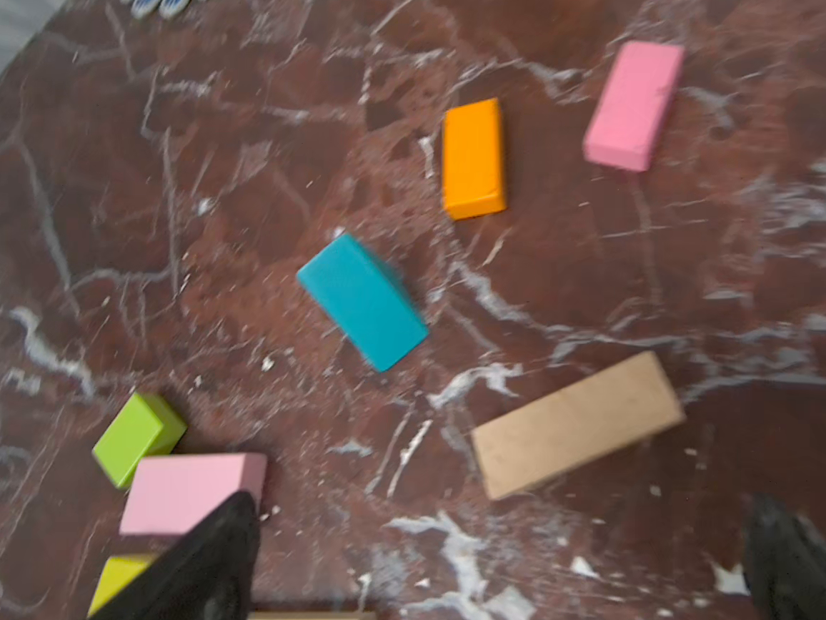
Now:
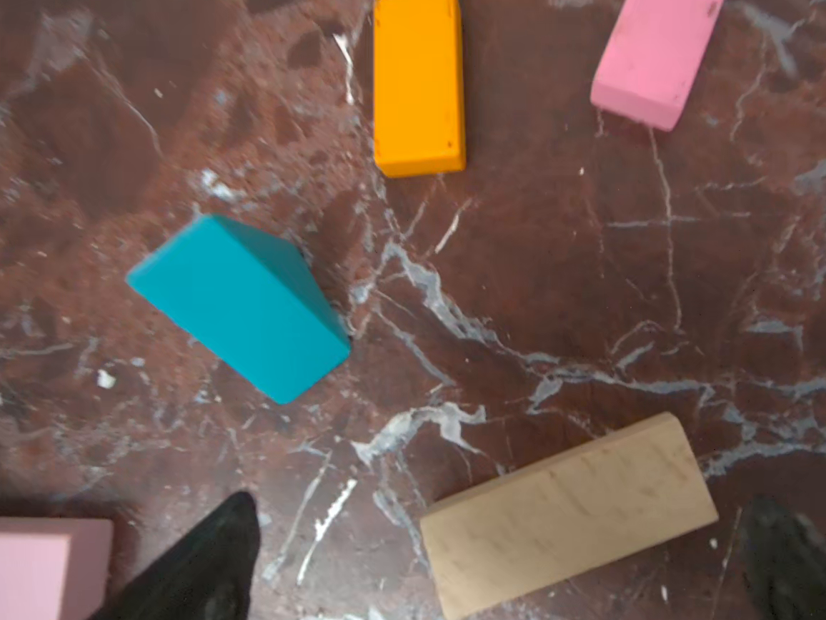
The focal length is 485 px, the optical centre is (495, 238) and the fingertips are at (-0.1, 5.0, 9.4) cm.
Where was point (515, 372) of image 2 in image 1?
[541, 339]
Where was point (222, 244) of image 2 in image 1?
[355, 252]
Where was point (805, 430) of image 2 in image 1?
[756, 365]
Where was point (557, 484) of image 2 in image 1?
[566, 400]
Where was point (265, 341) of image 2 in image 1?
[374, 321]
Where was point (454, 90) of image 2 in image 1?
[495, 157]
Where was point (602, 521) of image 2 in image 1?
[598, 422]
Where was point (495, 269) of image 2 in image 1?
[526, 272]
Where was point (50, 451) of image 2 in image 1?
[229, 413]
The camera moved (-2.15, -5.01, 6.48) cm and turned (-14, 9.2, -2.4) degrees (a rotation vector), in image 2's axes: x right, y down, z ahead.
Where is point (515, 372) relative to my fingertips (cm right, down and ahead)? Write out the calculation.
Match in image 1: (541, 339)
Lens distortion: small
Without the rotation = (541, 339) rotated by (14, -9.2, 2.4) degrees = (461, 219)
Parallax in y = 219 - 372 = -153 px
Pixels from centre = 219 - 238 = -19 px
Depth = (focal length * move down - pixels from centre * move ahead) / parallax = (485 * (-5.01) - (-19) * 6.48) / (-153) = (-2429.85 - (-123.12)) / (-153) = -2306.73 / (-153) = 15.1 cm
Right of the camera ≈ 0.6 cm
Down from the camera ≈ 3.9 cm
From the fingertips = (right, down, depth) - fingertips = (0.6, 3.9, 15.1) - (-0.1, 5.0, 9.4) = (0.7, -1.1, 5.7) cm
Between the fingers? no
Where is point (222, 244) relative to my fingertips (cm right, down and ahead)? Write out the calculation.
Match in image 1: (355, 252)
Lens distortion: small
Without the rotation = (355, 252) rotated by (14, -9.2, 2.4) degrees = (263, 120)
Parallax in y = 120 - 244 = -124 px
Pixels from centre = 120 - 238 = -118 px
Depth = (focal length * move down - pixels from centre * move ahead) / parallax = (485 * (-5.01) - (-118) * 6.48) / (-124) = (-2429.85 - (-764.64)) / (-124) = -1665.21 / (-124) = 13.4 cm
Right of the camera = (x - centre x) * depth / focal length = (222 - 495) * 13.4 / 485 = -7.5 cm
Down from the camera = (y - centre y) * depth / focal length = (244 - 238) * 13.4 / 485 = 0.2 cm
From the fingertips = (right, down, depth) - fingertips = (-7.5, 0.2, 13.4) - (-0.1, 5.0, 9.4) = (-7.4, -4.8, 4.0) cm
Between the fingers? no
